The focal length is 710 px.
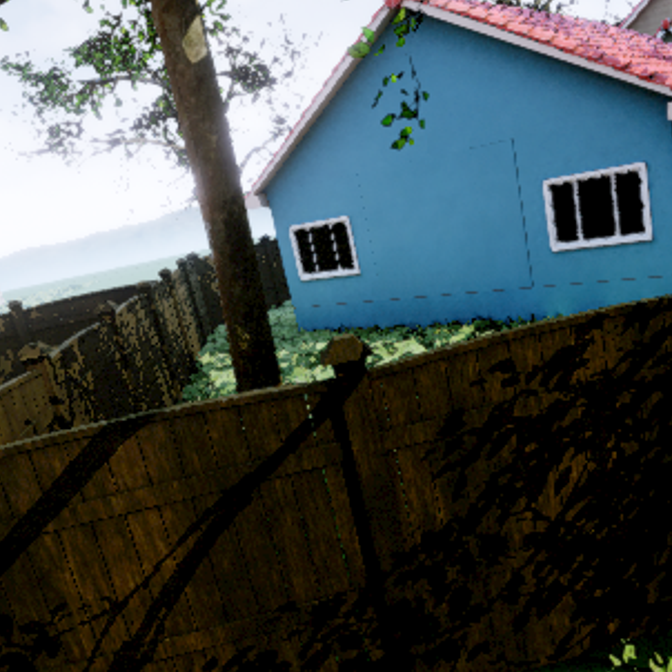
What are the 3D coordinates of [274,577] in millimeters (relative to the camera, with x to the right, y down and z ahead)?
(-385, 1555, 4471)

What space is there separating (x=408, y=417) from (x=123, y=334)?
25.5 feet

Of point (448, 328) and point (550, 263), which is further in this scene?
point (448, 328)

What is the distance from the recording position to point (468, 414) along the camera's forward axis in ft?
14.3

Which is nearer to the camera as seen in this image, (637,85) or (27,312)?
(637,85)

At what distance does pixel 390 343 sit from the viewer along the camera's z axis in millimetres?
16496

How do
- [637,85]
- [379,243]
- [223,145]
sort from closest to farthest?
[223,145] → [637,85] → [379,243]

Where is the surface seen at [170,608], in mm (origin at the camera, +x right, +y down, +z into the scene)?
(-1041, 1736, 4450)

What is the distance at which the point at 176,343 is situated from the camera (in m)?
16.0

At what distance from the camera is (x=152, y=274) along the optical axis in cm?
6967

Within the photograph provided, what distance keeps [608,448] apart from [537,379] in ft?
2.31

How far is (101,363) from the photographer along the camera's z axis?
949cm

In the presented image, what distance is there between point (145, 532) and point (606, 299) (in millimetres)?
11790

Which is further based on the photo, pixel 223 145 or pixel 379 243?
pixel 379 243

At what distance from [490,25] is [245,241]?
10.0 metres

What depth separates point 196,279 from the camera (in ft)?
75.1

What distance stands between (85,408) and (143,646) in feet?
14.5

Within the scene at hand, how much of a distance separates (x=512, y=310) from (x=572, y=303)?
1.37m

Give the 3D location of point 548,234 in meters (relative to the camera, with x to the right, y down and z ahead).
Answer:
(4.33, -2.01, 14.38)

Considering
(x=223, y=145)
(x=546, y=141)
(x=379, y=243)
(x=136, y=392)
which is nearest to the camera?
(x=223, y=145)

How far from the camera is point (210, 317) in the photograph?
77.2 ft

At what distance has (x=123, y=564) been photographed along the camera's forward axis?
4.38 meters

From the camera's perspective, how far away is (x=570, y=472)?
14.8ft
